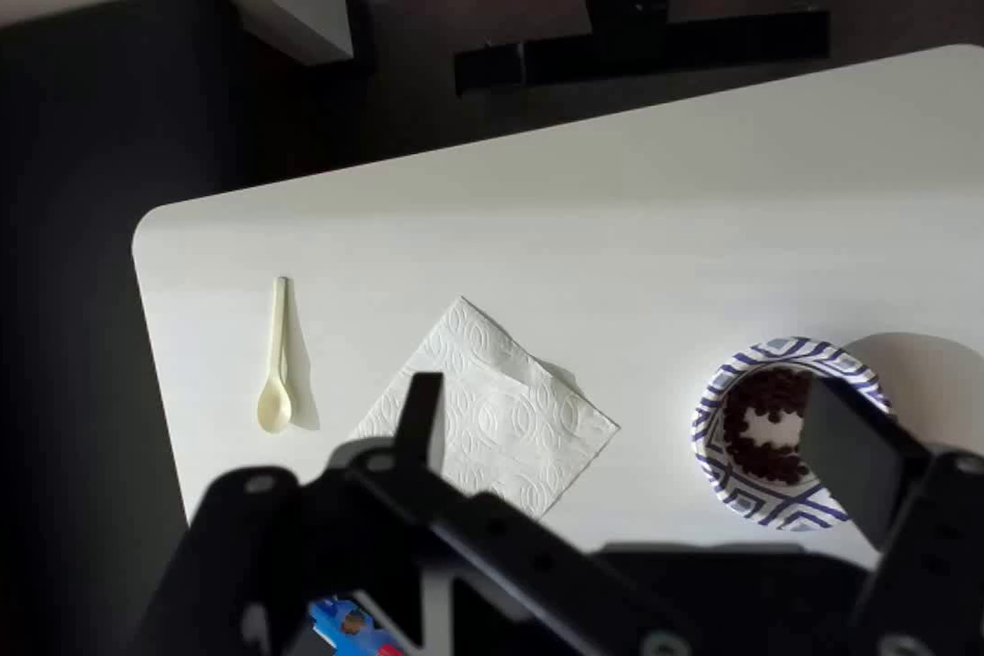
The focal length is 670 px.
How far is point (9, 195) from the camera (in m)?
0.982
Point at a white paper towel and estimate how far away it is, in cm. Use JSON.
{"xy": [509, 420], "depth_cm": 58.9}
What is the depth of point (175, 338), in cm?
65.6
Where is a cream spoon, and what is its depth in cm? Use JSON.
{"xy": [277, 364], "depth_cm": 63.2}
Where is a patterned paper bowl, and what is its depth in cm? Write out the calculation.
Location: (714, 456)
Edge pixels: (751, 520), (817, 341)
Apparent span = sqrt((817 - 751)^2 + (520 - 341)^2) = 191 px
Physical span ≈ 14.8 cm
Distance = focal length * physical span / apparent span = 670 * 14.8 / 191 = 51.9 cm
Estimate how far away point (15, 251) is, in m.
0.990
